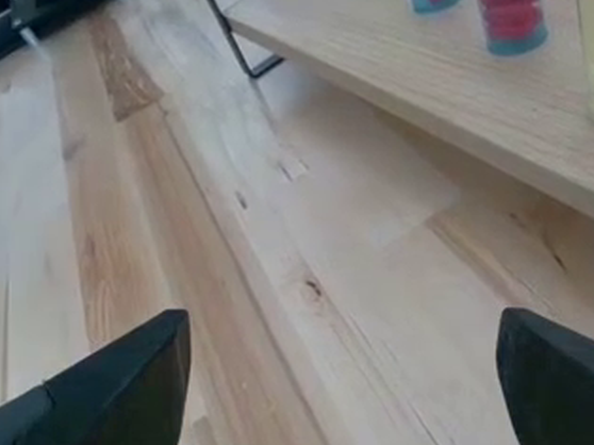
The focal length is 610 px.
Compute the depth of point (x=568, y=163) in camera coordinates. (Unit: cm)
Approx. 18.7 cm.
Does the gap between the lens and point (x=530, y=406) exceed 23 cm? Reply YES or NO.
NO.
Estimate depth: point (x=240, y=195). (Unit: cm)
Approx. 32.0 cm.
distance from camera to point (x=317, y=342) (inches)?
Approx. 9.2 in.
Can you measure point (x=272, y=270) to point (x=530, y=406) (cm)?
Approx. 18.5 cm.
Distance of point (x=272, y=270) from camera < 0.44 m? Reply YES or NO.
YES.
